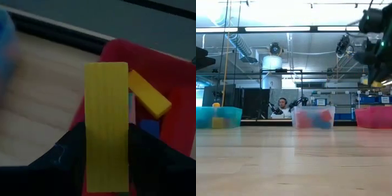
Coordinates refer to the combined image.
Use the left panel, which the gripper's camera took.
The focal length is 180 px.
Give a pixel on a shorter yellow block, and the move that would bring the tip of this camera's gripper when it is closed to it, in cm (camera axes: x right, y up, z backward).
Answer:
(148,93), offset (6.1, 2.5, -12.9)

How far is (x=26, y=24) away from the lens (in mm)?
296

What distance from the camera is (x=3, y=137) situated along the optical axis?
246 mm

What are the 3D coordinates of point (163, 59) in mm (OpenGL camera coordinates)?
(82, 49, -226)

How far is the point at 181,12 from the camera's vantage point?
4.174 feet

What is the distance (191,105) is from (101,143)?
6.51 inches

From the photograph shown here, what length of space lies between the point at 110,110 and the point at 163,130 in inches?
6.36

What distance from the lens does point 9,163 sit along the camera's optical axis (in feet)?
0.773

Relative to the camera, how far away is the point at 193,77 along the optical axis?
0.736ft

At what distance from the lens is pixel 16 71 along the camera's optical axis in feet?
0.911

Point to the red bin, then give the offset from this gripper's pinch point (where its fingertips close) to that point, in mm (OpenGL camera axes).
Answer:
[162, 62], offset (76, 64, -121)

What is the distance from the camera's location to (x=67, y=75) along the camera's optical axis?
0.915 feet

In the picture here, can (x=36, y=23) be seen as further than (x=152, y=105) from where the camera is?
Yes

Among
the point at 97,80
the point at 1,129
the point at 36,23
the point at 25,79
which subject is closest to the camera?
the point at 97,80

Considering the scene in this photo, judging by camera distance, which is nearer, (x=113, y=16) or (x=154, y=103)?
(x=154, y=103)

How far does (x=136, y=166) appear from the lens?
0.085 m

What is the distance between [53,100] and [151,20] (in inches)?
46.14

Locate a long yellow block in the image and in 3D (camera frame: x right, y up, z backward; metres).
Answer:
(106, 109), at (0.004, -0.006, -0.094)

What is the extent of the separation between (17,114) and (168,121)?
0.695 feet

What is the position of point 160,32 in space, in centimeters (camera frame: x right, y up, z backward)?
(41.5, 43.0, -119.0)
